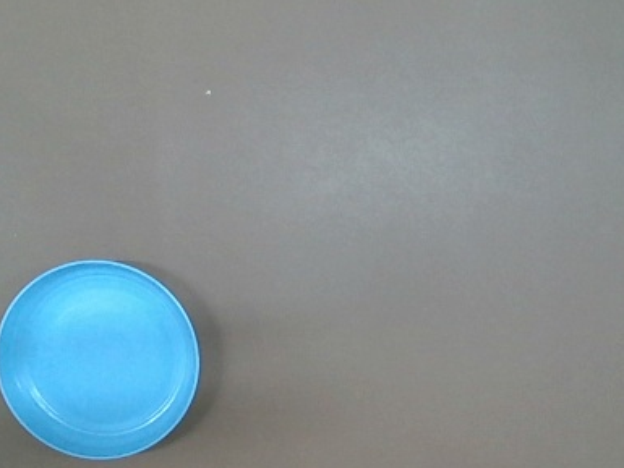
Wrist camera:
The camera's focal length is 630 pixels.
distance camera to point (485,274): 631mm
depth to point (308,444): 627mm
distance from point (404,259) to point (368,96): 164mm
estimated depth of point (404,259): 629mm
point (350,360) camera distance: 628mm
